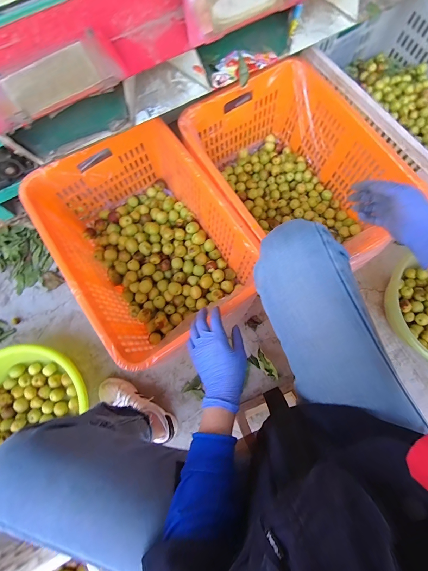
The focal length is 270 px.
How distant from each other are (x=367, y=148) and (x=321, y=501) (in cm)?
73.0

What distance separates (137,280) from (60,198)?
0.933 ft

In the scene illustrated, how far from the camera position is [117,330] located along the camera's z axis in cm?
59.6

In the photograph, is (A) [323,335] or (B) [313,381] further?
(B) [313,381]

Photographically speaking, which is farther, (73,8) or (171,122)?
(171,122)

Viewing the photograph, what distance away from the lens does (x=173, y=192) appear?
0.878 meters

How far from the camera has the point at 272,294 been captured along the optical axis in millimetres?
408

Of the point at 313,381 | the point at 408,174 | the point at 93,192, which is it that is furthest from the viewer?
the point at 93,192

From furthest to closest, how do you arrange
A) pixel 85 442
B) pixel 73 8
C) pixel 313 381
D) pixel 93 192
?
pixel 93 192 > pixel 73 8 > pixel 313 381 > pixel 85 442

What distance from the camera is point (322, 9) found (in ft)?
2.122

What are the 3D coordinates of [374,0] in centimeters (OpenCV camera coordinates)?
(38.4, -68.4, 65.9)

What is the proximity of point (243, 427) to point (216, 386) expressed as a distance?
35.0cm

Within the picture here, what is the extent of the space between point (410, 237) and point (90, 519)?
21.48 inches

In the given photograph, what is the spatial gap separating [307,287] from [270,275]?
0.057 m

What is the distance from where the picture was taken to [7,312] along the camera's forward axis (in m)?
0.822

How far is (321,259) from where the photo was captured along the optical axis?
0.375 meters

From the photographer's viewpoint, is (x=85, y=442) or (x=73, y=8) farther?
(x=73, y=8)

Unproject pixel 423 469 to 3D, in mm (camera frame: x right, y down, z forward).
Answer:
(148, 130, 195)

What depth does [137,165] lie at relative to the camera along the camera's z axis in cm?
78.1

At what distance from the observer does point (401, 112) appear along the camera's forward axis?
30.74 inches

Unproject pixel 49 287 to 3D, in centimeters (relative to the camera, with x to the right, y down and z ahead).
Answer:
(-49.6, 0.6, 82.9)

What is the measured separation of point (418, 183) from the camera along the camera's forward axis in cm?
61.1

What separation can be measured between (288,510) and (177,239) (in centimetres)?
66.5
